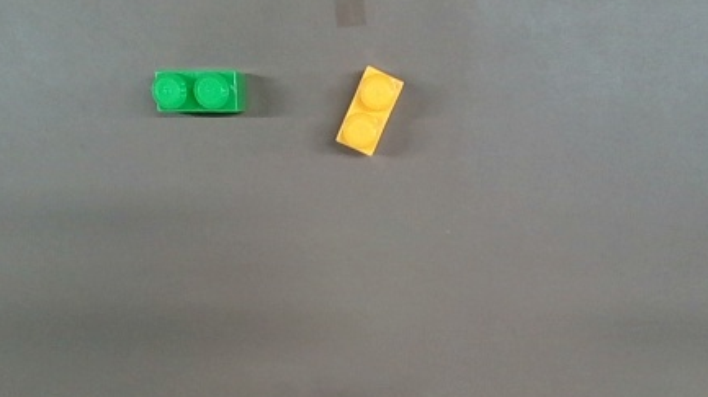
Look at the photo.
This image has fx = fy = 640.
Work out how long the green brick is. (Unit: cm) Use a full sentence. Measured along its longest side, the green brick is about 6.8 cm.
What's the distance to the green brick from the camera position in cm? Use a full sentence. The distance from the camera to the green brick comes out to 47.5 cm.
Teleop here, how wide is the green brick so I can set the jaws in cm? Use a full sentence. In reality, the green brick is 3.2 cm wide.
